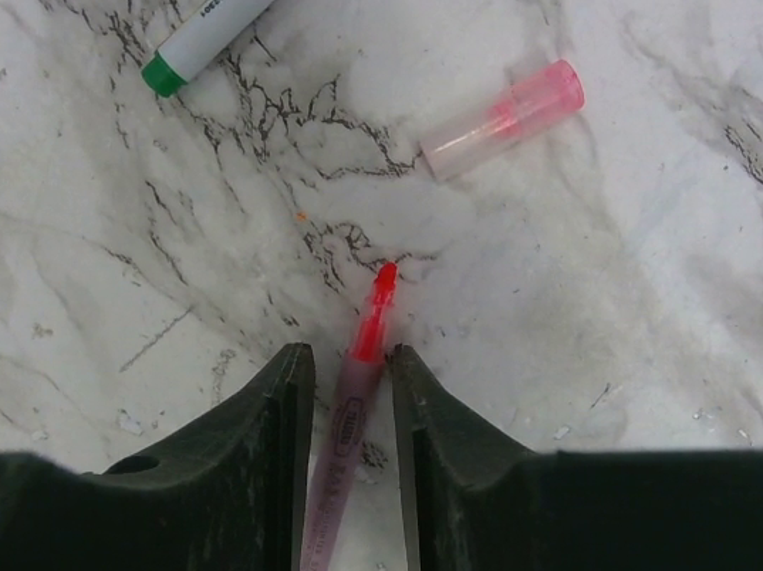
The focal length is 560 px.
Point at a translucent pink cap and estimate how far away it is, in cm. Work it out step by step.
Location: (503, 118)
Edges: (428, 161), (578, 80)
Apparent size = √((578 - 428)² + (161 - 80)²) = 170 px
Actual size ≈ 4.0 cm
Depth = focal length × actual size / apparent size = 560 × 4.0 / 170 = 13.2 cm
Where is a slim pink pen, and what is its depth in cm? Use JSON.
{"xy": [340, 438], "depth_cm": 15.2}
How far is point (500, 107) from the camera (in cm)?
13.9
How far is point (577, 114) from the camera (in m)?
0.14
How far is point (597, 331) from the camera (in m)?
0.15
